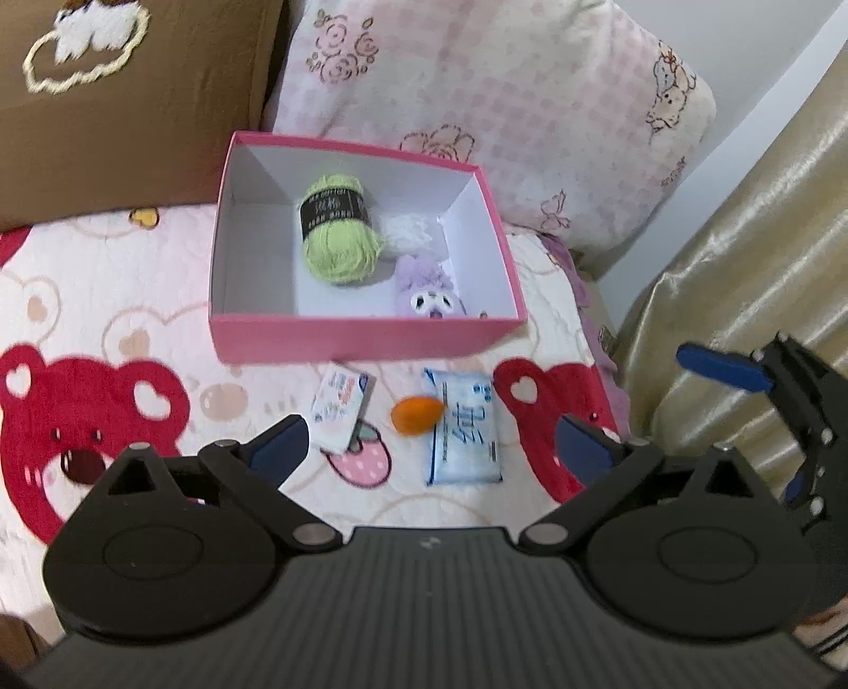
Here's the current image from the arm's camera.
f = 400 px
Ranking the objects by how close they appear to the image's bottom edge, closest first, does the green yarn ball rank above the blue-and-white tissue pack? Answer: No
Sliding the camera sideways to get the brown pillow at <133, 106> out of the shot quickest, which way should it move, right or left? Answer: Right
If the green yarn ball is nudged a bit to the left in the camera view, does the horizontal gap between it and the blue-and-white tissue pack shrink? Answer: No
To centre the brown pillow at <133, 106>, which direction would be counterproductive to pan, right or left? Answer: Right
